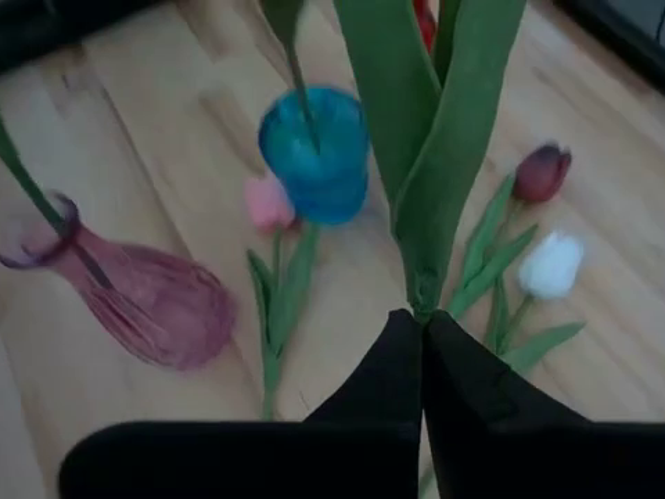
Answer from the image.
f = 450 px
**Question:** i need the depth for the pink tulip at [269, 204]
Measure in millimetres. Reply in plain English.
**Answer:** I'd say 326 millimetres.

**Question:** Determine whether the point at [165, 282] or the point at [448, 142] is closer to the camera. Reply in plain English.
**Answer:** The point at [448, 142] is nearer.

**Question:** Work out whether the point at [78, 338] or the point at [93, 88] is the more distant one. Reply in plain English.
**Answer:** The point at [93, 88] sits farther back.

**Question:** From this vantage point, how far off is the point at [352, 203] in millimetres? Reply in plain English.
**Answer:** It's 315 millimetres away.

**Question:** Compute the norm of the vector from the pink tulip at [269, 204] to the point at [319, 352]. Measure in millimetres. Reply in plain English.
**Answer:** I get 110 millimetres.

